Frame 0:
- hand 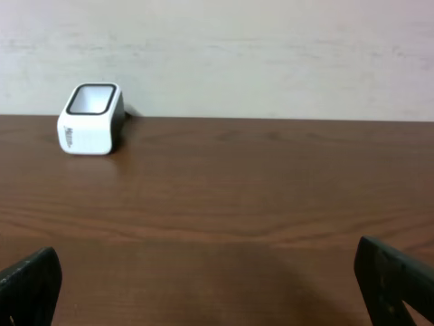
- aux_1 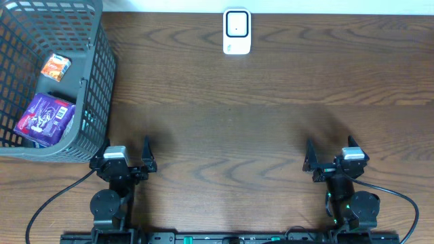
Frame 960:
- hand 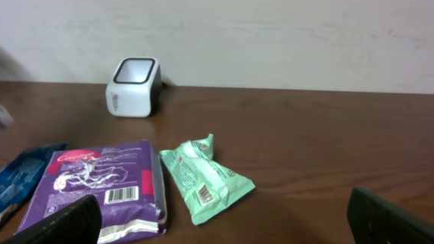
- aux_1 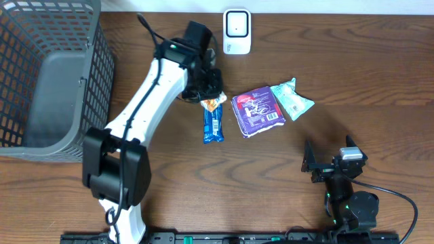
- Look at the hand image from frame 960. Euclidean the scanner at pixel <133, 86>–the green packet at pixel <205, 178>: 0.261 m.
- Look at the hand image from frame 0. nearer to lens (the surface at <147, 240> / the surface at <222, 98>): The surface at <147, 240>.
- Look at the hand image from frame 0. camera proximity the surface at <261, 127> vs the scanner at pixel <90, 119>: The scanner at pixel <90, 119>.
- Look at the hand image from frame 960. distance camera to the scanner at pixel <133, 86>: 0.464 m.
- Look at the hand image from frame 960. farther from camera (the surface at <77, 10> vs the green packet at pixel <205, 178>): The surface at <77, 10>.
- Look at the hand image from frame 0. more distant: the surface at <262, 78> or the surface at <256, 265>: The surface at <262, 78>.
